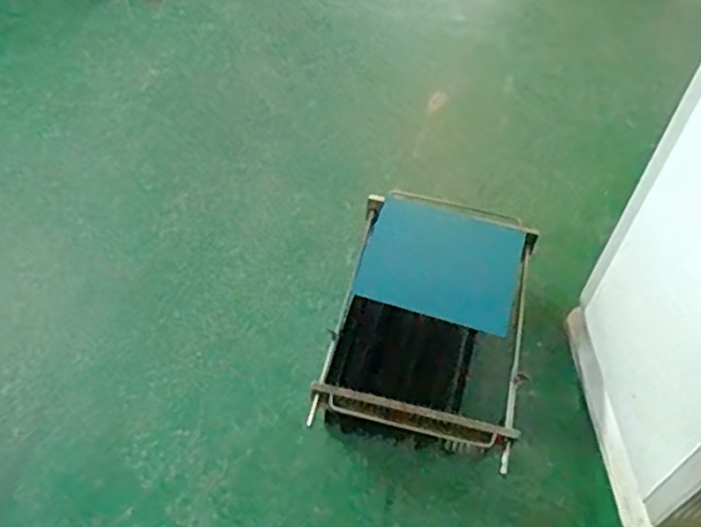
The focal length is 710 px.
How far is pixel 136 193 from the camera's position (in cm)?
202.1

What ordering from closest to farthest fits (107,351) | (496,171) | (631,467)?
(631,467)
(107,351)
(496,171)

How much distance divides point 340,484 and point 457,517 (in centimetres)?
26.5

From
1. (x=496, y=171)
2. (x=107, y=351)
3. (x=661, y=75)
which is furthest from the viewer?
(x=661, y=75)

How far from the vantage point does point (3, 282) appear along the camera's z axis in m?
1.84

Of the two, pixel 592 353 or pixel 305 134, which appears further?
pixel 305 134

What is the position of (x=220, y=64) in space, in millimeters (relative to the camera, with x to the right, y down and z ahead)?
(-442, -673, 2394)

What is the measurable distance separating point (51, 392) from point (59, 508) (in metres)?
0.28

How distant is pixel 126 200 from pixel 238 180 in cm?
32.3

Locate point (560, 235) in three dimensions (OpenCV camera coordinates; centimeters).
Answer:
(60.1, -8.0, 202.2)

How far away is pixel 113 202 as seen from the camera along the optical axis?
201.7cm

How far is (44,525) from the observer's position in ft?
4.94

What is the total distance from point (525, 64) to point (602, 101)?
12.60 inches

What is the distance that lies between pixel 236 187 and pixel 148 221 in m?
0.26

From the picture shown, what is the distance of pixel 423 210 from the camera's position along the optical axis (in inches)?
68.89

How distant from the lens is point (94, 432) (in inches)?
64.31

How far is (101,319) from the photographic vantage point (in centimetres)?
178.7

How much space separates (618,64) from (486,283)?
4.328 feet

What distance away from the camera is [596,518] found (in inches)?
61.42

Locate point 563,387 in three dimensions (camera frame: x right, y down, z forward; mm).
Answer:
(525, 306, 1738)

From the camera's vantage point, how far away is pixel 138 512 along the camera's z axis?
1523 mm

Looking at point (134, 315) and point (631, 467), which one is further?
point (134, 315)

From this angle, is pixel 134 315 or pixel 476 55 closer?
pixel 134 315
